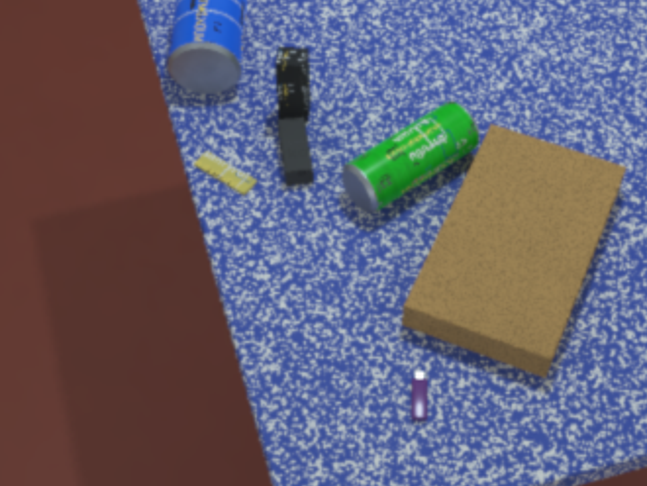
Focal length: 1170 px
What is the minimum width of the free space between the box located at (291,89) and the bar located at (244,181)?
7.3 cm
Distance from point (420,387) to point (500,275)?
12.5 cm
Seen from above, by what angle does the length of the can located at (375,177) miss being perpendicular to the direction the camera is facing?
38°
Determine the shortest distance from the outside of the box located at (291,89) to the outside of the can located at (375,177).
8.5 cm
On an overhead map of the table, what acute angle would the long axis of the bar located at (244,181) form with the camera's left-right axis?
37°
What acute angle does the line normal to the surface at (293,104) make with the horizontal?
0°
